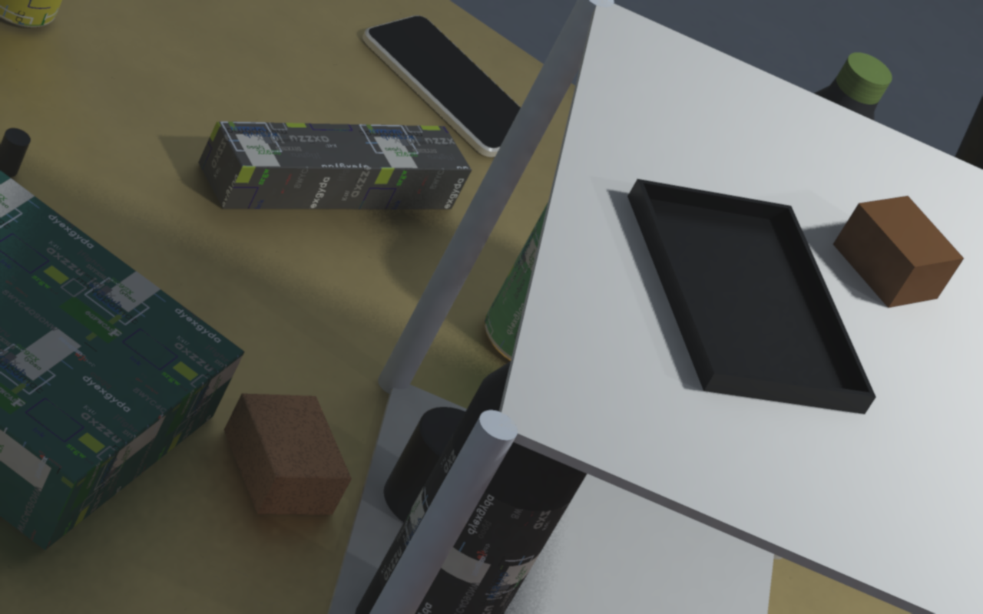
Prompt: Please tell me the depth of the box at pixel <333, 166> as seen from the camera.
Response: 211 cm

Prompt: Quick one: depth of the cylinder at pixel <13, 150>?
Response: 201 cm

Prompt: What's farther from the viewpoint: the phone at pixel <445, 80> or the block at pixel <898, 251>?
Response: the phone

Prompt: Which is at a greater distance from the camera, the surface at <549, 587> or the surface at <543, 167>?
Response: the surface at <543, 167>

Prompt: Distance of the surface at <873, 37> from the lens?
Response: 455 cm

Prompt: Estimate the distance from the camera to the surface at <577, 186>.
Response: 169 cm

